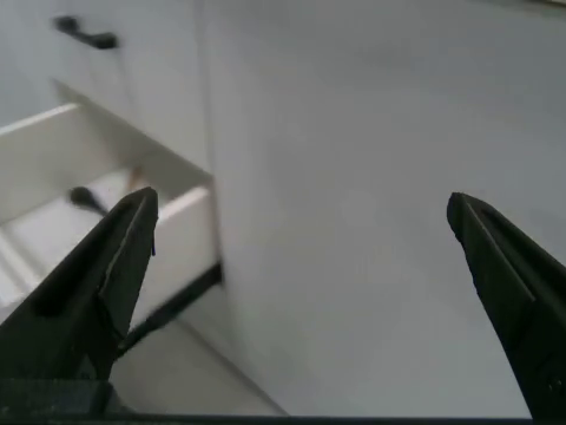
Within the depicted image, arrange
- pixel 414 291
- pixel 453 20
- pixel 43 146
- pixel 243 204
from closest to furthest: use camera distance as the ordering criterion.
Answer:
pixel 453 20 → pixel 414 291 → pixel 243 204 → pixel 43 146

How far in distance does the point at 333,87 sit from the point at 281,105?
0.051m

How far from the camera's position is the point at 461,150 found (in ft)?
0.732

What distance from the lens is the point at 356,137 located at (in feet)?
0.860

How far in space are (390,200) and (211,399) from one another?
0.669m

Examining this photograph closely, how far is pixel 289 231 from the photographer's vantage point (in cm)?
36.9

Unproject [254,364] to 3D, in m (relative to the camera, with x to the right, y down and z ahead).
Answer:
(-0.046, 0.241, 0.609)

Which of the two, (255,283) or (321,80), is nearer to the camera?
(321,80)

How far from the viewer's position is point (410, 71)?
215mm

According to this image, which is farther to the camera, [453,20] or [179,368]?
[179,368]

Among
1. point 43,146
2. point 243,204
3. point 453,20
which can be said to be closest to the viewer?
point 453,20

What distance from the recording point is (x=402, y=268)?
11.76 inches

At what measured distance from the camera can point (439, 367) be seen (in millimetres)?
329

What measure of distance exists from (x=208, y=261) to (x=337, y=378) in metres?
0.217

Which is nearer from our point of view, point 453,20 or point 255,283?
point 453,20

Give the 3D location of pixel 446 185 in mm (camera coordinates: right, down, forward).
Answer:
(102, -17, 242)

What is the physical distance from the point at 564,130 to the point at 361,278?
0.625 feet

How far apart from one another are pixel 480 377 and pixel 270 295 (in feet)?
0.754

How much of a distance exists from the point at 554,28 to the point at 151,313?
0.495 m

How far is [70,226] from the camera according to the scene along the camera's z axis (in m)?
0.587

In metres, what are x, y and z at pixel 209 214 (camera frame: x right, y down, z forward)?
(-0.088, 0.002, 0.459)

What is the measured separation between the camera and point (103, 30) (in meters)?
0.404

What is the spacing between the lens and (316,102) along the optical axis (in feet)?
0.877
